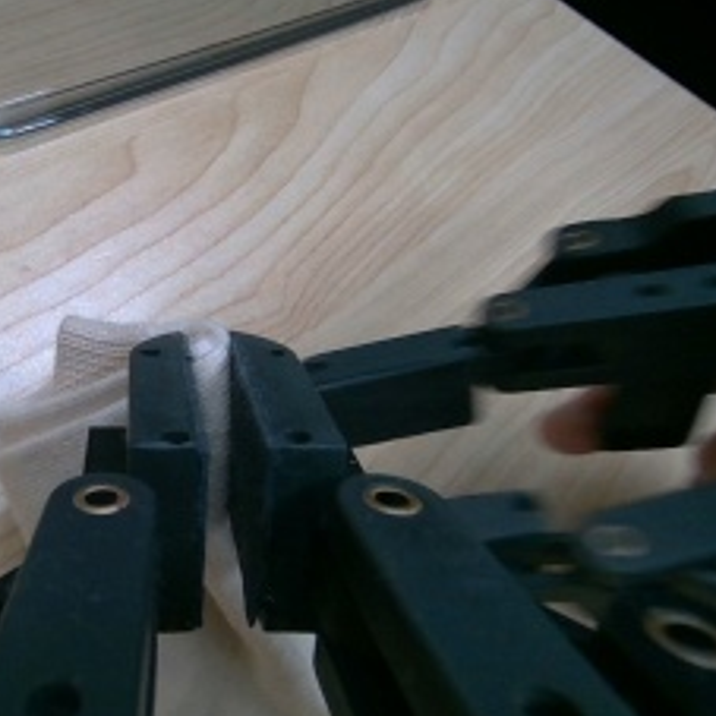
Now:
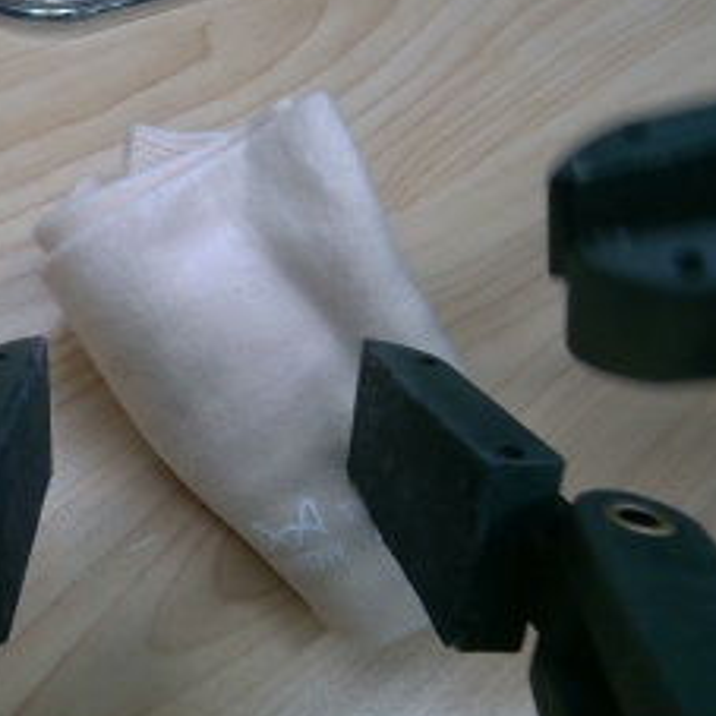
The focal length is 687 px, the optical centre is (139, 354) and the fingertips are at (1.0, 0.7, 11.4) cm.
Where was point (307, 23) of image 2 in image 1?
[222, 137]
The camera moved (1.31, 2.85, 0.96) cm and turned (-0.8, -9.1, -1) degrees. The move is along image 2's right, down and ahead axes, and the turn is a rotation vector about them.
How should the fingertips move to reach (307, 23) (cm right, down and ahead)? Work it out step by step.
Same point in image 1: (222, 137)
Lens distortion: small
Corrected for the turn = (222, 137) rotated by (0.8, 9.1, 1) degrees = (341, 121)
Parallax in y = 121 - 23 = 98 px
Pixels from centre = 121 - 354 = -233 px
Depth = (focal length · move down - pixels from centre · move ahead) / parallax = (687 · 2.85 - (-233) · 0.96) / 98 = (1957.95 - (-223.68)) / 98 = 2181.63 / 98 = 22.3 cm
Right of the camera = (x - centre x) · depth / focal length = (307 - 139) · 22.3 / 687 = 5.5 cm
Down from the camera = (y - centre y) · depth / focal length = (23 - 354) · 22.3 / 687 = -10.7 cm
From the fingertips = (right, down, depth) - fingertips = (5.5, -10.7, 22.3) - (1.0, 0.7, 11.4) = (4.5, -11.4, 10.9) cm
Between the fingers? no
